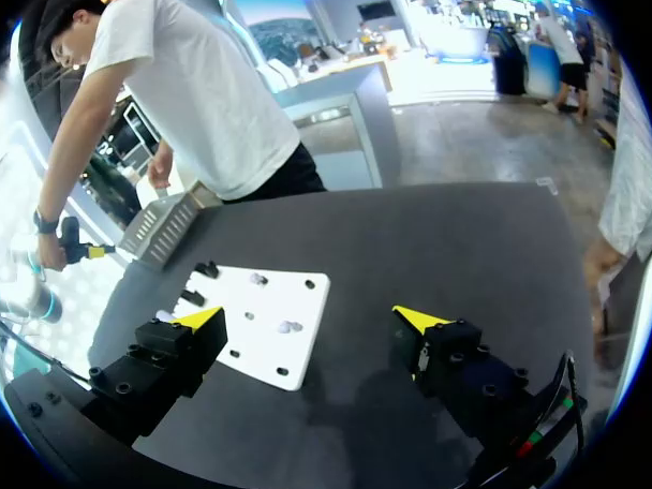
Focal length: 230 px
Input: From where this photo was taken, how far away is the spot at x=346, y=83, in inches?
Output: Around 36.9 in.
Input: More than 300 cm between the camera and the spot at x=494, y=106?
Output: No.
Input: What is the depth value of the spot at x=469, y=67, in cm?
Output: Around 211.6 cm.
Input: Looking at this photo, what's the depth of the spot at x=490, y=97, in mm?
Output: Around 1660 mm.
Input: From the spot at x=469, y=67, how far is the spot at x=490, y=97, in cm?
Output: Around 114.3 cm.
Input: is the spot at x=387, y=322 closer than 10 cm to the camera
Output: No.
